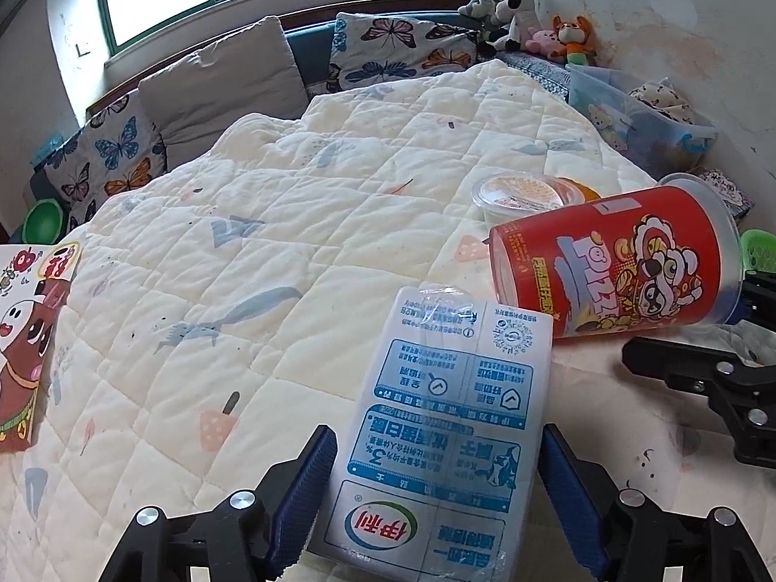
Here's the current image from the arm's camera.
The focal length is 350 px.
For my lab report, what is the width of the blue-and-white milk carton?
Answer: 6.1 cm
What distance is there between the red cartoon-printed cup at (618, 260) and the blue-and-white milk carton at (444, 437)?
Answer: 9.8 cm
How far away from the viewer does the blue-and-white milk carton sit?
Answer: 10.8 cm
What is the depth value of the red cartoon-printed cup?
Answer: 12.8 cm
